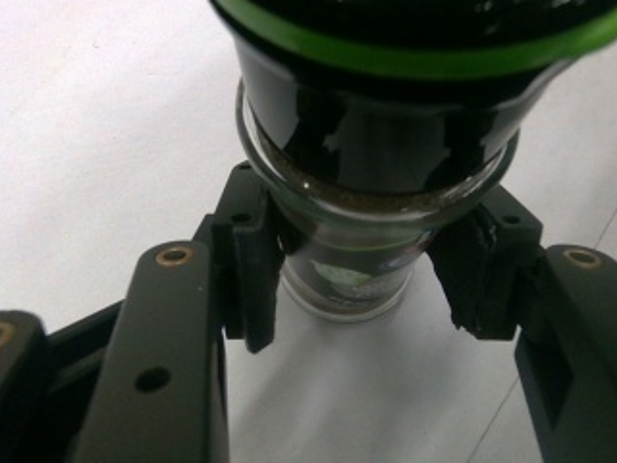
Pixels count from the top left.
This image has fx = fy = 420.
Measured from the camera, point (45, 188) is 14.5 centimeters away.
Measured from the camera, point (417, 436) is 11.3 centimeters away.
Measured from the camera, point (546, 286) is 4.9 centimeters away.
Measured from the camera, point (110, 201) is 14.3 centimeters away.
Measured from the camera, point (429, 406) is 11.6 centimeters away.
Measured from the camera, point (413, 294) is 12.9 centimeters away.
